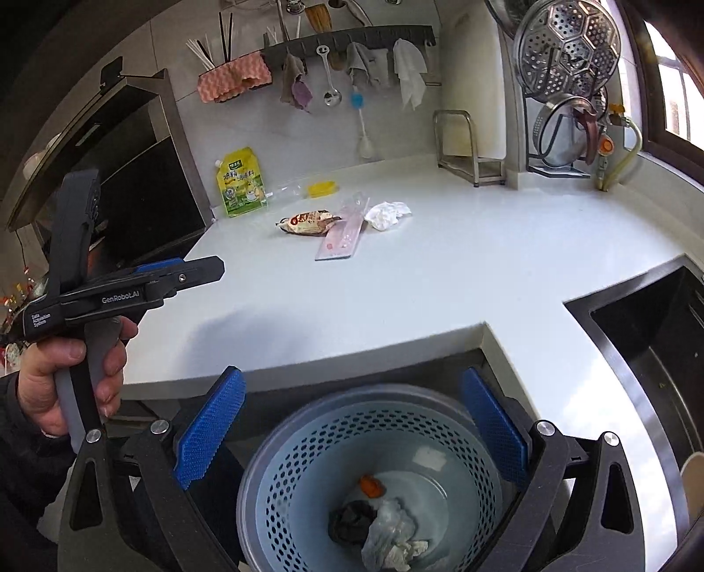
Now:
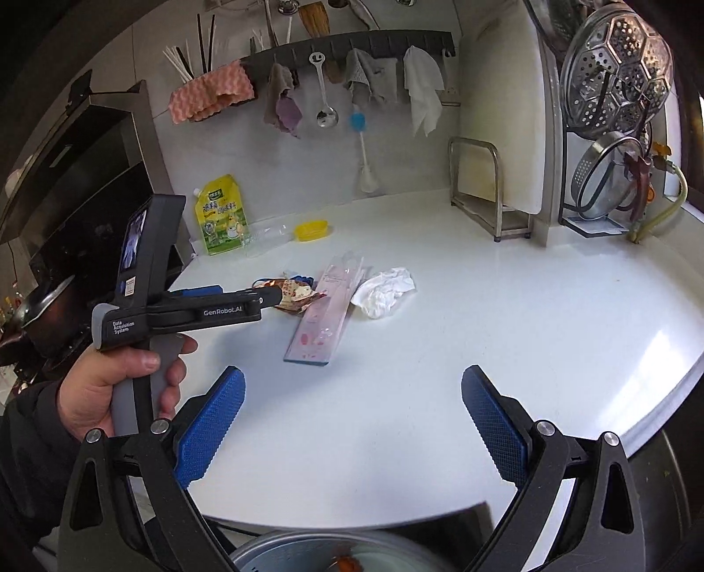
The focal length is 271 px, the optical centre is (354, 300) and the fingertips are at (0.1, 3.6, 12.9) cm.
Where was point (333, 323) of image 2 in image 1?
[351, 234]
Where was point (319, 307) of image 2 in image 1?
[338, 227]
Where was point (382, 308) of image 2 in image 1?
[388, 222]
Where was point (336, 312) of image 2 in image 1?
[352, 228]
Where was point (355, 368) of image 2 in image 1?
[369, 265]
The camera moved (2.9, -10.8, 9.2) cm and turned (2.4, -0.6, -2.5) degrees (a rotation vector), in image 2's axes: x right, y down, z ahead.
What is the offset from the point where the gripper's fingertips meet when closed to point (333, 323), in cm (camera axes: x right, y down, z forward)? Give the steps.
Same point in image 1: (351, 234)
Lens distortion: small
Without the rotation = (351, 234) rotated by (-2.4, 0.6, 2.5) degrees = (356, 246)
Shift in y = 246 − 323 = -77 px
Pixels from centre = 246 − 300 = -54 px
Depth = (focal length × move down − pixels from centre × move ahead) ÷ shift = (271 × (-10.8) − (-54) × 9.2) ÷ (-77) = (-2926.8 − (-496.8)) ÷ (-77) = -2430 ÷ (-77) = 31.6 cm
Right of the camera = (x − centre x) × depth ÷ focal length = (333 − 354) × 31.6 ÷ 271 = -2.4 cm
Down from the camera = (y − centre y) × depth ÷ focal length = (323 − 300) × 31.6 ÷ 271 = 2.7 cm
Offset = (right, down, depth) − fingertips = (-2.4, 2.7, 31.6) − (0.1, 3.6, 12.9) = (-2.5, -0.9, 18.7) cm
Between the fingers? no
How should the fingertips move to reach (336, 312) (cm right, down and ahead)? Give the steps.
Same point in image 1: (352, 228)
Lens distortion: small
Without the rotation = (352, 228) rotated by (-2.4, 0.6, 2.5) degrees = (358, 240)
Shift in y = 240 − 312 = -72 px
Pixels from centre = 240 − 300 = -60 px
Depth = (focal length × move down − pixels from centre × move ahead) ÷ shift = (271 × (-10.8) − (-60) × 9.2) ÷ (-72) = (-2926.8 − (-552)) ÷ (-72) = -2374.8 ÷ (-72) = 33.0 cm
Right of the camera = (x − centre x) × depth ÷ focal length = (336 − 354) × 33.0 ÷ 271 = -2.2 cm
Down from the camera = (y − centre y) × depth ÷ focal length = (312 − 300) × 33.0 ÷ 271 = 1.5 cm
Offset = (right, down, depth) − fingertips = (-2.2, 1.5, 33.0) − (0.1, 3.6, 12.9) = (-2.3, -2.1, 20.1) cm
Between the fingers? no
